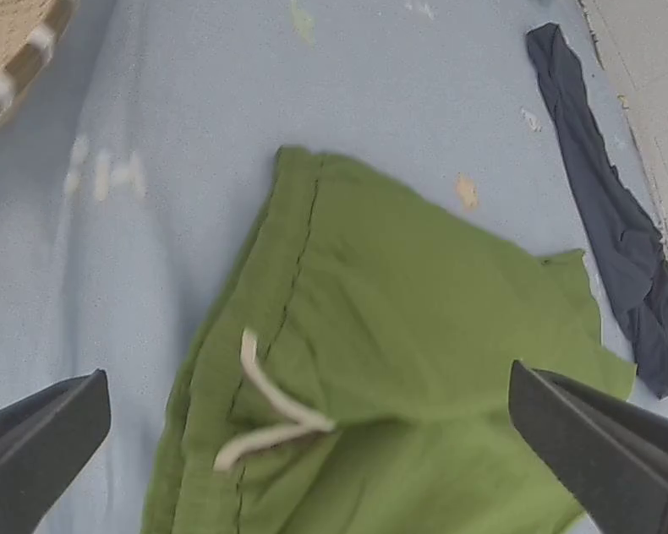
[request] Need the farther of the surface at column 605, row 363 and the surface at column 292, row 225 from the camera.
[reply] The surface at column 605, row 363.
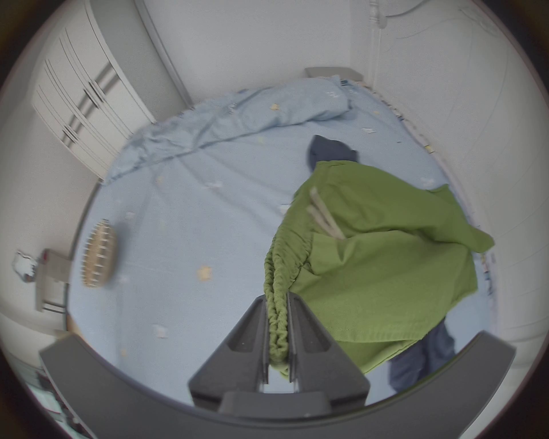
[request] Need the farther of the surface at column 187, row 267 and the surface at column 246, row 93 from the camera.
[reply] The surface at column 246, row 93.
